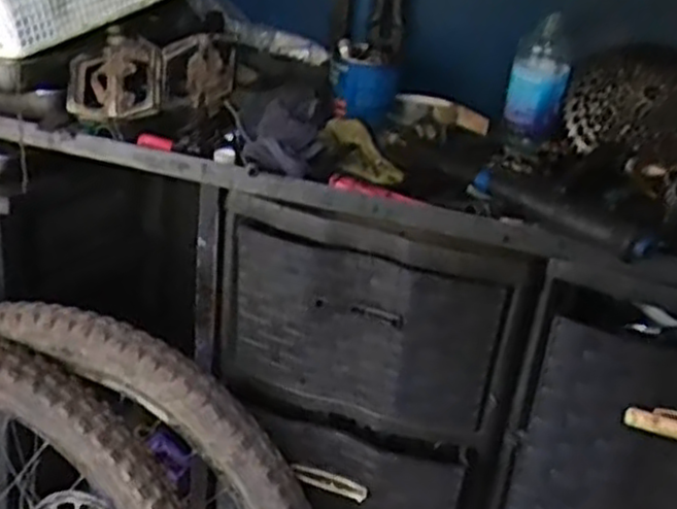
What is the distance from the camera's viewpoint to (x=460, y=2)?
1.116 metres

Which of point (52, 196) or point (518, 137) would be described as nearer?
point (518, 137)

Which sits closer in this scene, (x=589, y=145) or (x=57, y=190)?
(x=589, y=145)

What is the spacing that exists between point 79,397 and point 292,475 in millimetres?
246

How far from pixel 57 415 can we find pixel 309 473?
0.288 m

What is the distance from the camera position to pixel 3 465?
3.523ft

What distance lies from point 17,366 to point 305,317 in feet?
1.023

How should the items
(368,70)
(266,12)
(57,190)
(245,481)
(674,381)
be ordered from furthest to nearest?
1. (57,190)
2. (266,12)
3. (368,70)
4. (245,481)
5. (674,381)

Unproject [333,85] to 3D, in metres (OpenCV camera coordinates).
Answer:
(-0.007, -0.229, 1.068)

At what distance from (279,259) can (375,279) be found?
110 millimetres

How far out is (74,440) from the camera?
81.2cm

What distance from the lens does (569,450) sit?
2.472 ft

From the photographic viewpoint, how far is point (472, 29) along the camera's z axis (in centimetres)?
111.2

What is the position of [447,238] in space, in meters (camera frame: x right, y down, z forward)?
(0.109, -0.016, 0.787)

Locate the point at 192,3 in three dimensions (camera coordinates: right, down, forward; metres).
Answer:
(-0.211, -0.361, 1.136)

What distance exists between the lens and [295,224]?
0.831 m

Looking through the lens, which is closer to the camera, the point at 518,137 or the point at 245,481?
the point at 245,481

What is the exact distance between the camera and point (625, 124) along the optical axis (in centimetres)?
102.9

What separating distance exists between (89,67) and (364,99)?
353mm

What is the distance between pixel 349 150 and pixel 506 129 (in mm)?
374

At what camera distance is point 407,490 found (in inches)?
35.22

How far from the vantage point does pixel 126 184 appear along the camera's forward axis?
1366mm

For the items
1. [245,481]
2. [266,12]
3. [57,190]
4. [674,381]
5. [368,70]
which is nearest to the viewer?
[674,381]
